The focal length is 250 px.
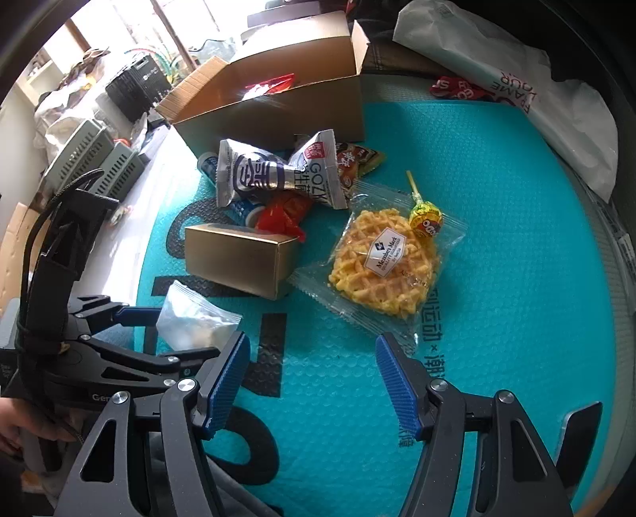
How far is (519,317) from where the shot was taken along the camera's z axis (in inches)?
5.87

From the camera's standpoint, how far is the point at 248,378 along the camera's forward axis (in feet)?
0.590

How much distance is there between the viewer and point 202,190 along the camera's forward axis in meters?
0.285

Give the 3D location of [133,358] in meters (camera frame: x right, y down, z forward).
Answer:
(-0.101, 0.049, 0.104)

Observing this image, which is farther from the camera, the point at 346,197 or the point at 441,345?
the point at 346,197

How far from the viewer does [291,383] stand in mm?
172

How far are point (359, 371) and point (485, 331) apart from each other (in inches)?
4.19

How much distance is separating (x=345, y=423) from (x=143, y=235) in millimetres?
1148

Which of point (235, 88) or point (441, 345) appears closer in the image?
point (441, 345)

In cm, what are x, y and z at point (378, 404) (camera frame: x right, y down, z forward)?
(4.6, 9.5, 15.2)

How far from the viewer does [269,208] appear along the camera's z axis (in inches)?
8.16

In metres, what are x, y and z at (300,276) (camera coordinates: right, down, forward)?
(-0.010, 0.004, 0.185)

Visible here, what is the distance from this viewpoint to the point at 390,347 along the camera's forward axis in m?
0.101

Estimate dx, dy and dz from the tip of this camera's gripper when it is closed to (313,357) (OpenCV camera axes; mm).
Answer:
(-1, 29, 49)

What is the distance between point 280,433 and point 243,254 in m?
0.141

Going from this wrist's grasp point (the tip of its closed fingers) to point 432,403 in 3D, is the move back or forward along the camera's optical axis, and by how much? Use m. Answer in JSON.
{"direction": "back", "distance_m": 0.060}

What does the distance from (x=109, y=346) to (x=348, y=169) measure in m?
0.230

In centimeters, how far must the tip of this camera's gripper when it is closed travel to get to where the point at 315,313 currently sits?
6.4

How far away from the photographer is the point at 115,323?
156 mm

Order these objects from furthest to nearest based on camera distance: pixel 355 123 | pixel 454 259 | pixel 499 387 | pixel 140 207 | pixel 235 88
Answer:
pixel 140 207 > pixel 235 88 > pixel 355 123 > pixel 454 259 > pixel 499 387

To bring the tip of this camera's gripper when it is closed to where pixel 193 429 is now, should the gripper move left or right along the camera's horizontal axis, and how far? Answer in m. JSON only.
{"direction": "left", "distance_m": 0.039}

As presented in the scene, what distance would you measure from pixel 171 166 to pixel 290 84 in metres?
1.118

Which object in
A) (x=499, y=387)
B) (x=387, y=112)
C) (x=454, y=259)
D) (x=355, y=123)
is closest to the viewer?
(x=499, y=387)

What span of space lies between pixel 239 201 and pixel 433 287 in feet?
0.630

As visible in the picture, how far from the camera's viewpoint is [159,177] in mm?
1068

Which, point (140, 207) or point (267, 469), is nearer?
point (267, 469)

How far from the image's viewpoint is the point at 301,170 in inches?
6.79
